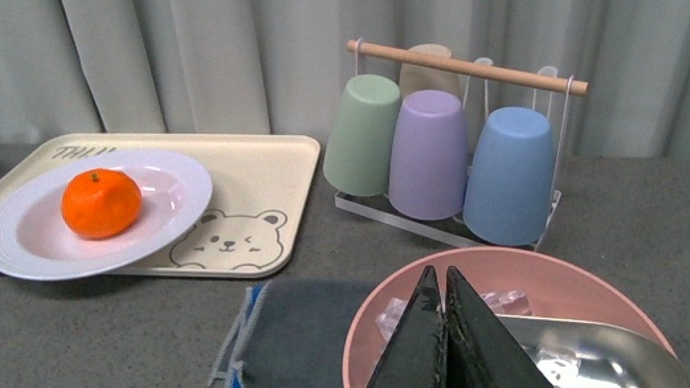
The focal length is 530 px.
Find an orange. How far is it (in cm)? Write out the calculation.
Location: (101, 201)
Edges: (101, 168), (101, 240)
Apparent size = 240 - 168 = 72 px
Physical size ≈ 7.5 cm
Distance = focal length · physical size / apparent size = 530 · 7.5 / 72 = 55.2 cm
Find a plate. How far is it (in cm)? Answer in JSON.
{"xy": [12, 240], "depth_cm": 51.5}
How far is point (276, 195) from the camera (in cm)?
63.1
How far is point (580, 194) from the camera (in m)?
0.640
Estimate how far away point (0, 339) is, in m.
0.450
